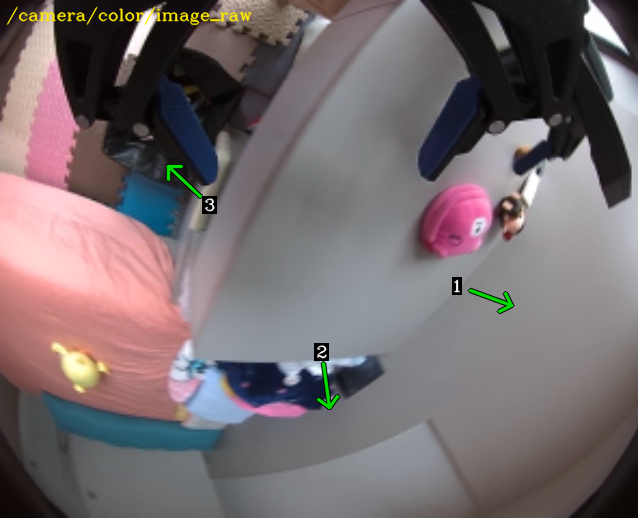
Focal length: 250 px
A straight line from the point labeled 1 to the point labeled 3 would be 93.8 centimetres long.
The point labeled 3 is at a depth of 58.7 centimetres.
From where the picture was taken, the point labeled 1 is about 38.4 centimetres away.
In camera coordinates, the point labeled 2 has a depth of 68.0 centimetres.
